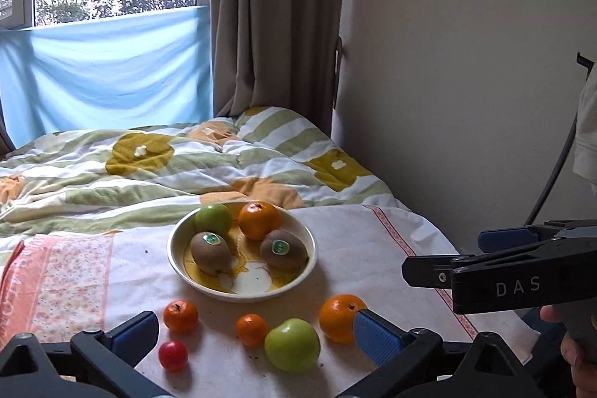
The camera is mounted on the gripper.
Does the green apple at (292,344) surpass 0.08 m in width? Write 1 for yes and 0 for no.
0
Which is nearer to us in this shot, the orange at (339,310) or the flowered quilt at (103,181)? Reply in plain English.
It looks like the orange is nearer.
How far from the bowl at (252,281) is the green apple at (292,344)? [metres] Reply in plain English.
About 0.129 m, straight-line.
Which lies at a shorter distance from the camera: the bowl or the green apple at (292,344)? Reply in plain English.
The green apple is in front.
